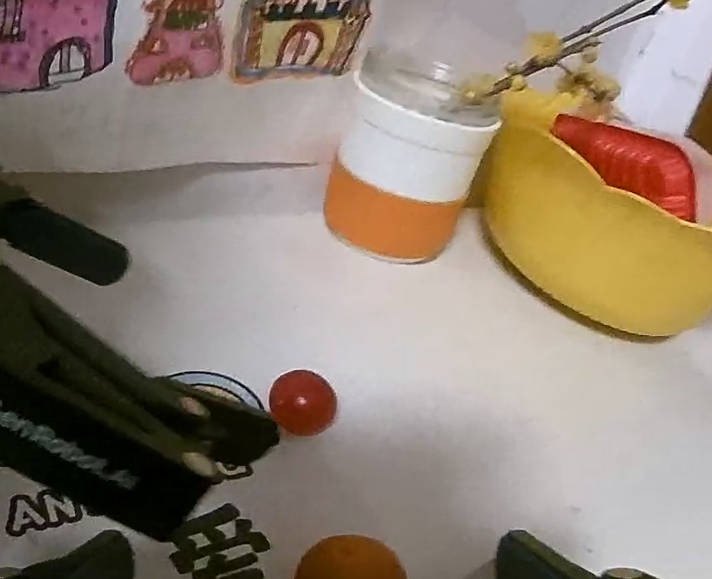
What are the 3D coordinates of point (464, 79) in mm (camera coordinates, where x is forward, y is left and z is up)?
(344, -60, 117)

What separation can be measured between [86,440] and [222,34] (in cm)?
23.5

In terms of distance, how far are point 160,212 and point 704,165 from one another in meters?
0.290

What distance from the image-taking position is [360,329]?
0.307 m

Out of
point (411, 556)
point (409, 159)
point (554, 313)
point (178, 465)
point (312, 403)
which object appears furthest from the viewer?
point (554, 313)

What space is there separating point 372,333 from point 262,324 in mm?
53

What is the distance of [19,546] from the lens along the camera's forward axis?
0.537 ft

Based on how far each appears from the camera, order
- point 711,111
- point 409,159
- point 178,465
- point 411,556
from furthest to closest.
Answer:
point 711,111 → point 409,159 → point 411,556 → point 178,465

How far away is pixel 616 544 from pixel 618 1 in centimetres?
39.2

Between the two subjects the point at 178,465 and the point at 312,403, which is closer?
the point at 178,465

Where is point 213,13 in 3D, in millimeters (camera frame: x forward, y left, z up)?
(281, 64, 131)

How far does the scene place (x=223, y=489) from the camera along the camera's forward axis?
20.7 centimetres

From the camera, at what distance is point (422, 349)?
1.014ft

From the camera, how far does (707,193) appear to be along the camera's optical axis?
31.1cm

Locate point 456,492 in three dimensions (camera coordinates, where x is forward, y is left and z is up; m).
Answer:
(0.237, -0.039, -0.076)

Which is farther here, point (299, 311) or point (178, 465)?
point (299, 311)

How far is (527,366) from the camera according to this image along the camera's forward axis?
32.4 cm

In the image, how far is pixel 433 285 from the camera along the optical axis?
0.363 meters

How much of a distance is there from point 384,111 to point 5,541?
0.258m

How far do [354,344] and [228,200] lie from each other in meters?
0.119

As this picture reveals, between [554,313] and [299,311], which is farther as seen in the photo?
[554,313]

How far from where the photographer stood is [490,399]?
0.292 metres

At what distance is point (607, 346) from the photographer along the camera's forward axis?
0.366 meters
